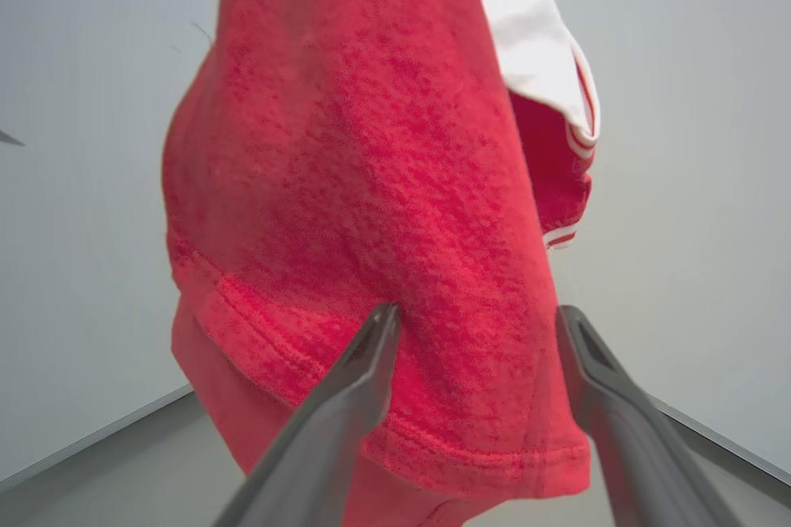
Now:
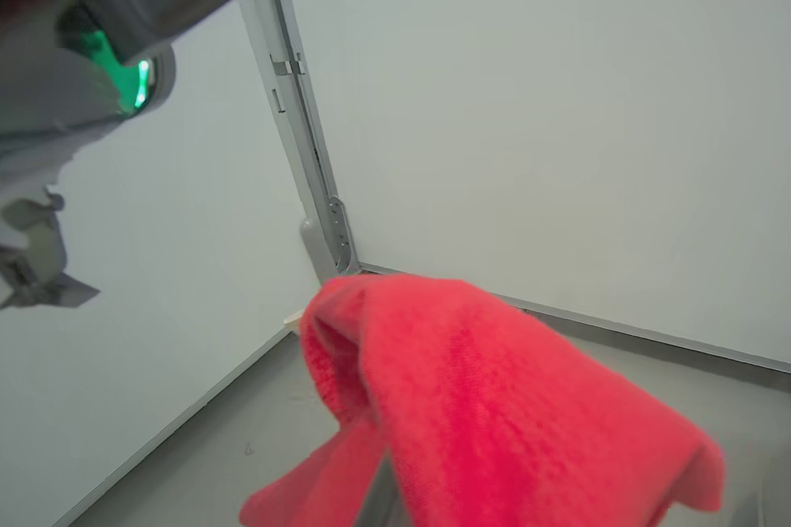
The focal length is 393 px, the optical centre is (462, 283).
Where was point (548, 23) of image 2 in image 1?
[689, 74]
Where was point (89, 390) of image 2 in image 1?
[123, 325]
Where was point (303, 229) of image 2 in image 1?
hidden
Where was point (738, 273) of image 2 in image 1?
out of view
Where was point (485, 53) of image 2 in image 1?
[609, 88]
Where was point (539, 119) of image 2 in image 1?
[646, 171]
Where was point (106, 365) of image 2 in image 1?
[145, 305]
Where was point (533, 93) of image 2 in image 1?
[648, 143]
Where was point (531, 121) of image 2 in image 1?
[637, 170]
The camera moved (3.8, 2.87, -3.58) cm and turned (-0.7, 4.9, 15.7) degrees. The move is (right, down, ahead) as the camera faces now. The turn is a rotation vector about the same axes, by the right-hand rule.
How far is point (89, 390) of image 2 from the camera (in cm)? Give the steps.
In image 1: (123, 325)
Lens distortion: too large to triangulate
Depth by eye: about 46.7 cm
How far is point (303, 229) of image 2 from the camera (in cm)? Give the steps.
In image 1: hidden, so can't triangulate
Depth by eye: about 70.9 cm
